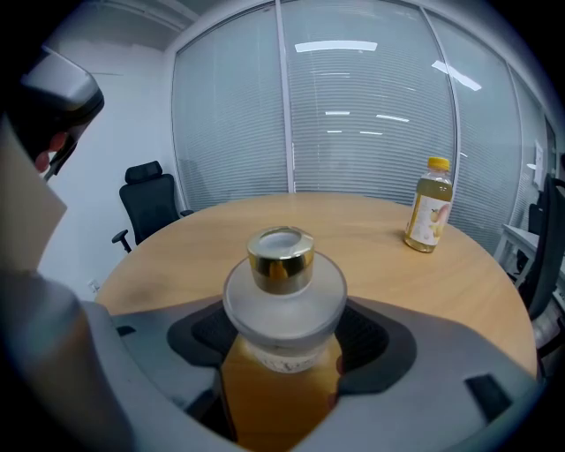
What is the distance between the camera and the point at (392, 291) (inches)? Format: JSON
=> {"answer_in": 4.9}
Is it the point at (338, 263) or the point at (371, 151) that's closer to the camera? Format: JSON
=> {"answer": "point at (338, 263)"}
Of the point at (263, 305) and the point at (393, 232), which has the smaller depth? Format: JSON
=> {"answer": "point at (263, 305)"}
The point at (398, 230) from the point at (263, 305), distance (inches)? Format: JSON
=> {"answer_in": 13.7}
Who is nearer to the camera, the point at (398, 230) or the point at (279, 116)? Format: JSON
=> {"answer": "point at (398, 230)"}
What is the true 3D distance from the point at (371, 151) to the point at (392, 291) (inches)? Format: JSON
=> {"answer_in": 30.6}
